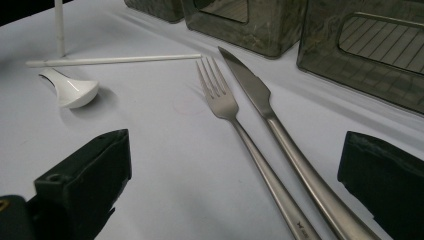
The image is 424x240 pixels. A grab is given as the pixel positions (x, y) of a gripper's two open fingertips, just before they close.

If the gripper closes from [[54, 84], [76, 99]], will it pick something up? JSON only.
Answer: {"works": false, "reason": "too_narrow"}

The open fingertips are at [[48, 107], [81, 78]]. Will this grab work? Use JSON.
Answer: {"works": true}

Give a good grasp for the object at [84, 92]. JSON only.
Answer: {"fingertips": [[49, 106], [82, 78]]}

